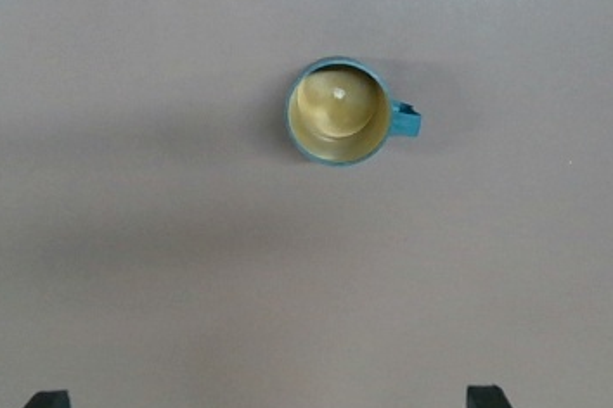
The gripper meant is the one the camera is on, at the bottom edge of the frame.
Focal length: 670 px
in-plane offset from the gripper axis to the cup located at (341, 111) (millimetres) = 40 right, then 49 up
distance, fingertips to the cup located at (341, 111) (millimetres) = 450
